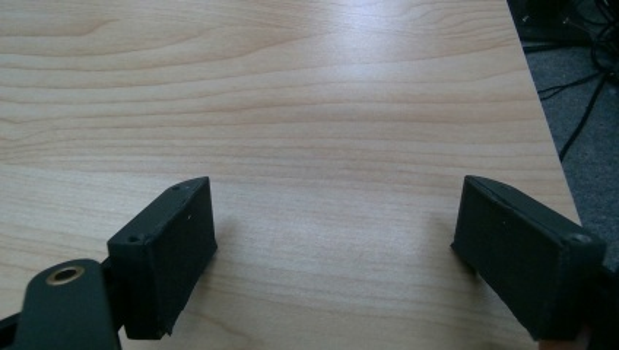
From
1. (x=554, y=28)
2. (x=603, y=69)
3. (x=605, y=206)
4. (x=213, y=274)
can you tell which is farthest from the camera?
(x=554, y=28)

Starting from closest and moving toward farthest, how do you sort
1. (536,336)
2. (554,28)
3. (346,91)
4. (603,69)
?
1. (536,336)
2. (346,91)
3. (603,69)
4. (554,28)

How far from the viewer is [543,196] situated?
110 millimetres

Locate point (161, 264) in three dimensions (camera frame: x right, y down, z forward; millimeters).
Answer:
(-29, 18, 62)

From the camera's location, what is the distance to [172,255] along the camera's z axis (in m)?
0.067

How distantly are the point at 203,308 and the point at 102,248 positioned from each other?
0.040 metres

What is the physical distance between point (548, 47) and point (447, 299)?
4.636 ft

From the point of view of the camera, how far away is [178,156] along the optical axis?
4.68 inches

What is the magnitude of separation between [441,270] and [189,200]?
3.03 inches

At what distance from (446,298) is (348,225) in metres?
0.036

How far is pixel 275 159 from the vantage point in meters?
0.118

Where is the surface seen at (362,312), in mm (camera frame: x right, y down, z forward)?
(16, 40, 93)

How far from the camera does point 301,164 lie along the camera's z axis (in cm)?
11.7

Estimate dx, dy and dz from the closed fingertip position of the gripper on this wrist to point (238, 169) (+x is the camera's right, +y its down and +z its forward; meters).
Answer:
(-0.034, -0.008, 0.004)

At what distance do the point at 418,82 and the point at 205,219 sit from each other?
10.5 centimetres

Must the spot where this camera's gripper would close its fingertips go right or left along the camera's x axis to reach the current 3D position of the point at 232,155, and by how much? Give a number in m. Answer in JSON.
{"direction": "left", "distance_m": 0.037}

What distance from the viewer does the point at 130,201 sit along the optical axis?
4.33 inches

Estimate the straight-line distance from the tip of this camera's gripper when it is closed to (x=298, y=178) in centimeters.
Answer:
1.4

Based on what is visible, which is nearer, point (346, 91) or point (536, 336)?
point (536, 336)

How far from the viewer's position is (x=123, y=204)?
109 mm

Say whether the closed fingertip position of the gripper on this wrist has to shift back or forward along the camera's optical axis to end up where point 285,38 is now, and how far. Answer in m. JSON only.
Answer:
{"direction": "forward", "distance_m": 0.038}

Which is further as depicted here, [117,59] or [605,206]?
[605,206]

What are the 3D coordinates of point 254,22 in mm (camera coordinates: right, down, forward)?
(-27, -75, 156)

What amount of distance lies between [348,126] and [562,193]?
7.9cm

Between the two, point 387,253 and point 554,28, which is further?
point 554,28

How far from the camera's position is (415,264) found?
0.325 feet

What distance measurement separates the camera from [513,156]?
4.64 inches
